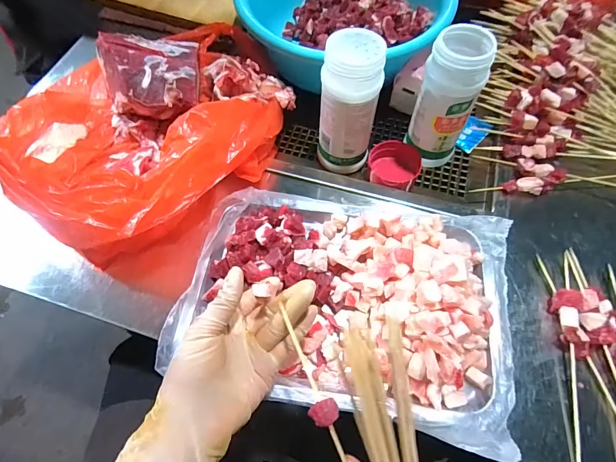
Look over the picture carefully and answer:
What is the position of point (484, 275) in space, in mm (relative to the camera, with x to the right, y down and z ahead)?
(184, 46, 376)

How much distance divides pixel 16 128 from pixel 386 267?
41.7cm

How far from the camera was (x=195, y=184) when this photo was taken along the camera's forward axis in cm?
37.4

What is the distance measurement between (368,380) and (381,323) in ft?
0.17

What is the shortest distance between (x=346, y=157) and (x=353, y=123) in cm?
5.2

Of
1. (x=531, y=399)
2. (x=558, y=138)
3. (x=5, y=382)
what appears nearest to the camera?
(x=531, y=399)

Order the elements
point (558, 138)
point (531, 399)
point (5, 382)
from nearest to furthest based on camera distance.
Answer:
1. point (531, 399)
2. point (558, 138)
3. point (5, 382)

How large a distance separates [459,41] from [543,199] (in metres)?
0.21

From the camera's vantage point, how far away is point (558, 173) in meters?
0.42

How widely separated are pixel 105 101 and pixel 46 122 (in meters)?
0.09

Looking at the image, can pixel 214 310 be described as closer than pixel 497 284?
Yes

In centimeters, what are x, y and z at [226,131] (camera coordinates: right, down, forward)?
(-8.8, -10.7, 38.7)

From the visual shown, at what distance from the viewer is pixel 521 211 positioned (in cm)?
42.7

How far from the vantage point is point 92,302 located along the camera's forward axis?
0.37m

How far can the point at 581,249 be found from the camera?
40.3cm

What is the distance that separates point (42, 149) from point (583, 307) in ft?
2.08

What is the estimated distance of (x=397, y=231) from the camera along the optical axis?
0.38 meters

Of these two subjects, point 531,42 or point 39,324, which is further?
point 39,324

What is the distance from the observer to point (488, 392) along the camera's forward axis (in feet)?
1.05

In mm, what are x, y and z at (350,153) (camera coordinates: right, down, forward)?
(51, -93, 432)

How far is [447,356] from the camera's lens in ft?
1.02

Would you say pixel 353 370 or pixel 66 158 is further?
pixel 66 158

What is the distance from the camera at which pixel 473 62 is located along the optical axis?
0.35 metres
